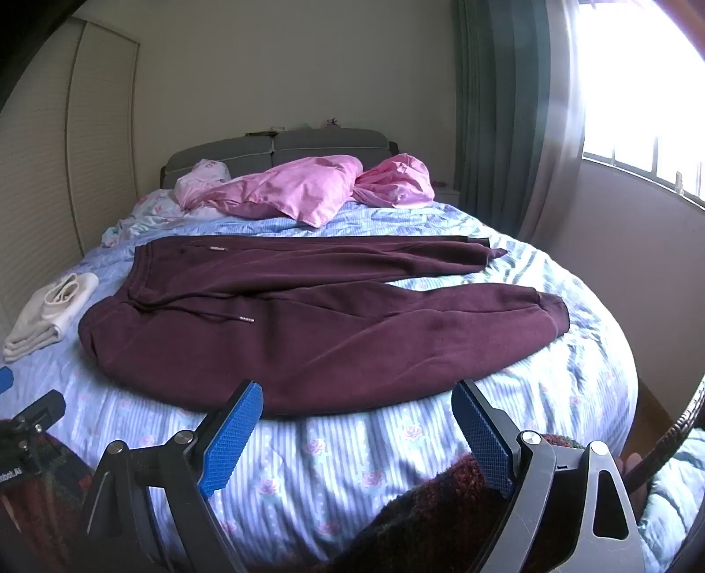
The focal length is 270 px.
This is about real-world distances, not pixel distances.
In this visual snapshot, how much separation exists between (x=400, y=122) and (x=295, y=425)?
241.9cm

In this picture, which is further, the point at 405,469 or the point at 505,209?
the point at 505,209

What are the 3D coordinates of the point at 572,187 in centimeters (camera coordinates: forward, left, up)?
(105.1, -121.2, 65.3)

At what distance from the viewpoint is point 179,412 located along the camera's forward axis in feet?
0.826

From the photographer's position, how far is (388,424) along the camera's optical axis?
266 millimetres

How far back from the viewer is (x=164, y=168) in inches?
63.16

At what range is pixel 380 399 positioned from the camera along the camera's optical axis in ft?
0.915

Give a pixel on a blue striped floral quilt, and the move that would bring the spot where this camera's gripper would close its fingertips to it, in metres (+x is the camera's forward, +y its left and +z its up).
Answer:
(335, 459), offset (0.106, 0.021, -0.115)

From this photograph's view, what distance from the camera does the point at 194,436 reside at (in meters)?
0.069

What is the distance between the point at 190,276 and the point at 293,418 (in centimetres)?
35.3

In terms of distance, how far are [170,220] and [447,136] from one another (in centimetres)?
229.3

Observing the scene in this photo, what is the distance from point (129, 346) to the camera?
280mm

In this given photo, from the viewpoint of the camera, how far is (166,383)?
10.19 inches

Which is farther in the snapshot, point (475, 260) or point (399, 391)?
point (475, 260)

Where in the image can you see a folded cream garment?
[49, 313]

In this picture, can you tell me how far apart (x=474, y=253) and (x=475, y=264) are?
2.5 centimetres

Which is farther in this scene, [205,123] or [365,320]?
[205,123]

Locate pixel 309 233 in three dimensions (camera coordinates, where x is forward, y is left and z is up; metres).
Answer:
(0.680, 0.120, 0.182)

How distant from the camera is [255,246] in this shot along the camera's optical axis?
56.5cm
